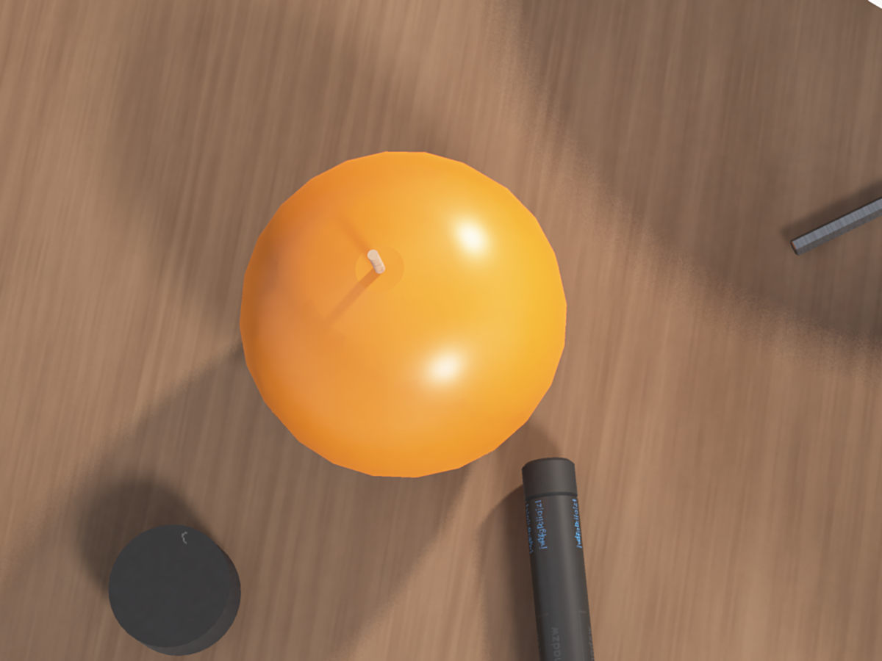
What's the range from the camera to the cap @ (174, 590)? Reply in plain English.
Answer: Looks like 62.4 cm.
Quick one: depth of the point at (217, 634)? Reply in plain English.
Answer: Approximately 62.7 cm.
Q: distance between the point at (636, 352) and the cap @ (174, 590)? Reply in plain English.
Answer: Around 13.4 cm.
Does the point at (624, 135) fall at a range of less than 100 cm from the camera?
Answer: Yep
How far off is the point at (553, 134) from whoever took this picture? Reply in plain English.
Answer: It's roughly 66.0 cm from the lens.
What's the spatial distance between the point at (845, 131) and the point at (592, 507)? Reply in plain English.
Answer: It comes to 12.1 cm.
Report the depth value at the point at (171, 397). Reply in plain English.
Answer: The point at (171, 397) sits about 65.3 cm away.
